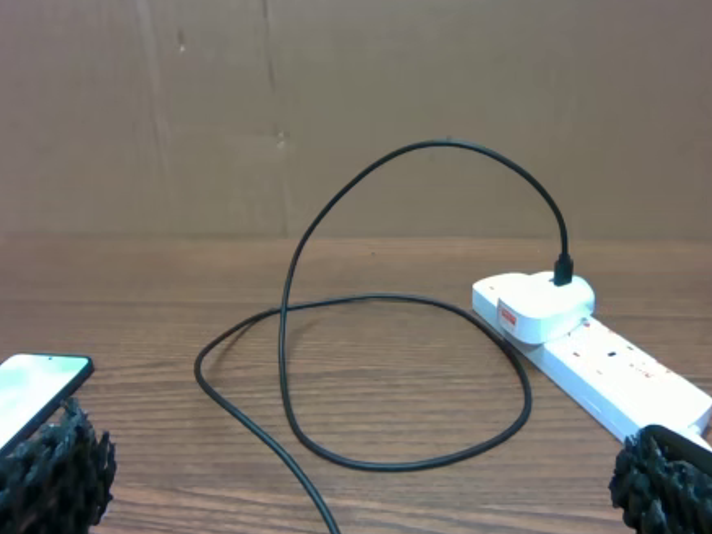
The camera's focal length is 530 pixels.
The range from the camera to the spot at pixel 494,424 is 35.0 centimetres.
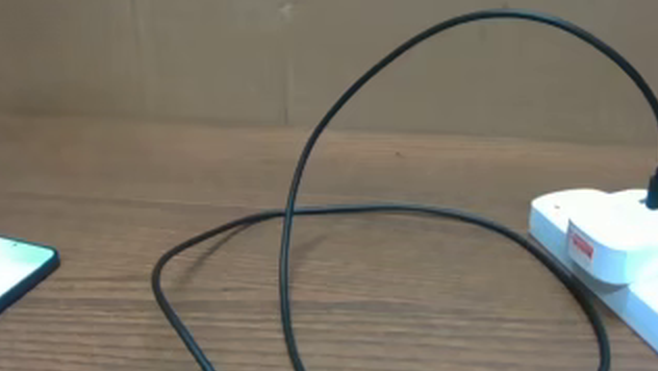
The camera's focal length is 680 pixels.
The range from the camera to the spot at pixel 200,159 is 59.1 centimetres.
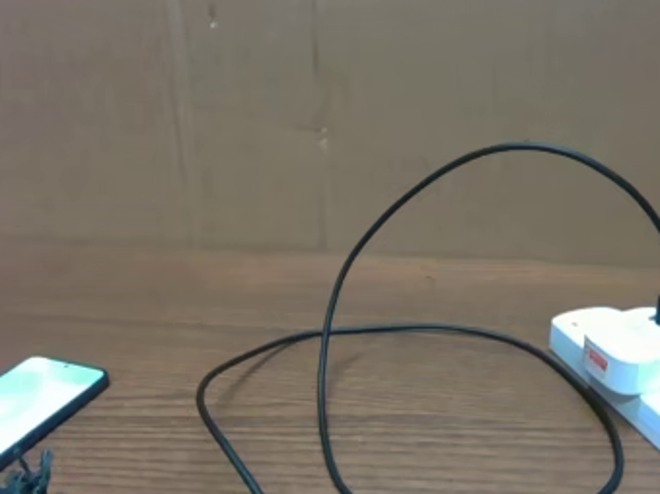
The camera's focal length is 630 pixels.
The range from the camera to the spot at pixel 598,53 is 53.4 centimetres.
